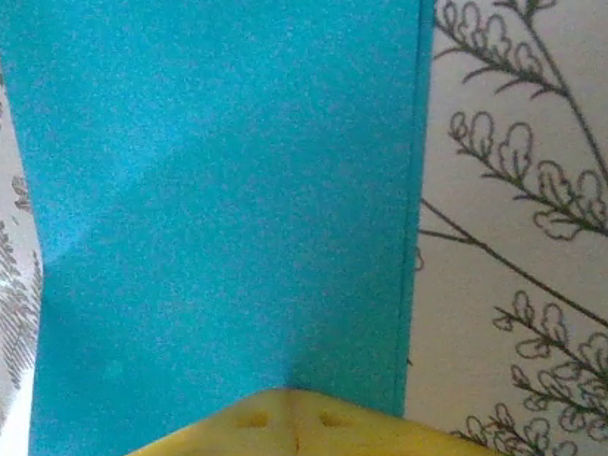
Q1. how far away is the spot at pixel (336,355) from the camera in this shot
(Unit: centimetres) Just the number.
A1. 8.2

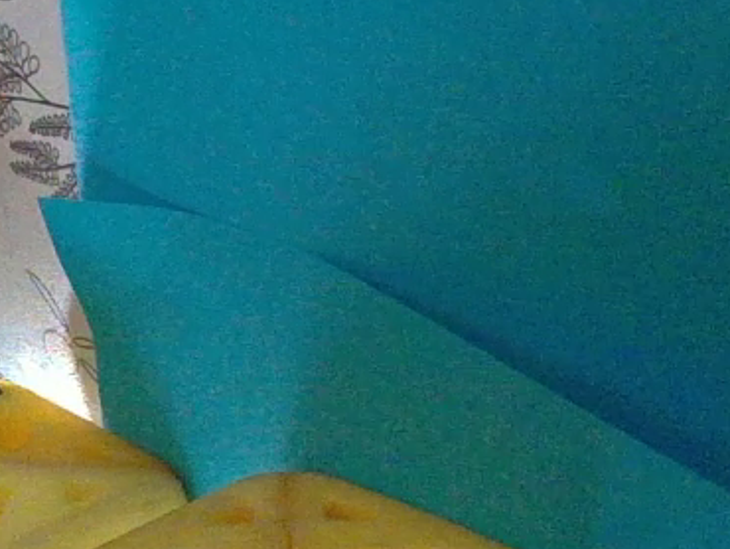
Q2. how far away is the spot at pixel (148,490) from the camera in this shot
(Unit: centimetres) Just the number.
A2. 10.2

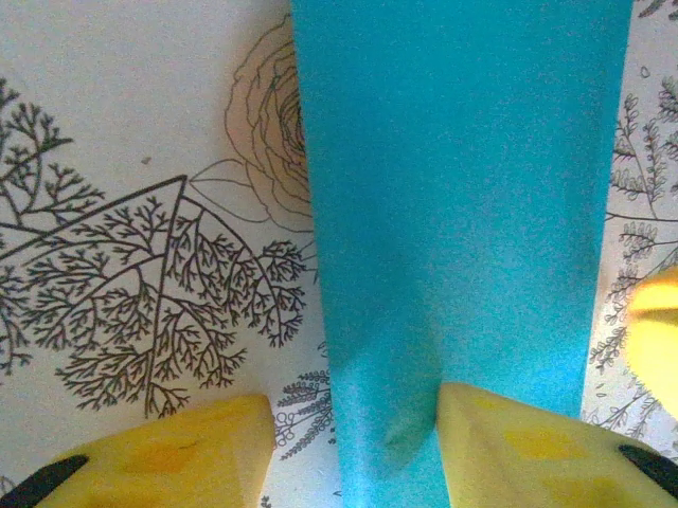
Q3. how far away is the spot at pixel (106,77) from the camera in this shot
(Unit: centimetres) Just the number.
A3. 6.4

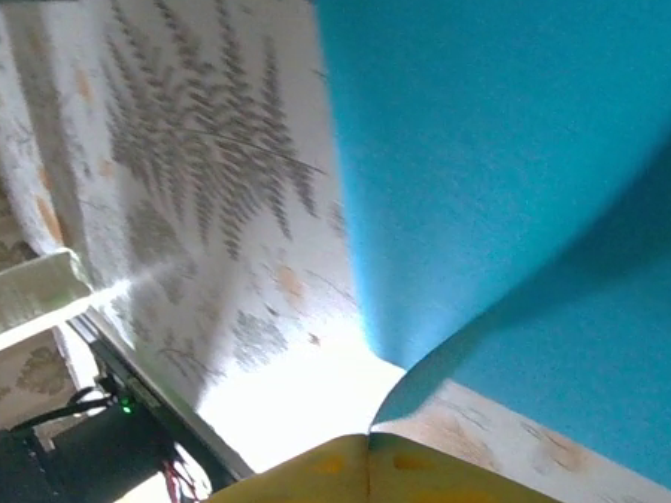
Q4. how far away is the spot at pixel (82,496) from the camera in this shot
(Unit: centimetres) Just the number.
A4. 38.4

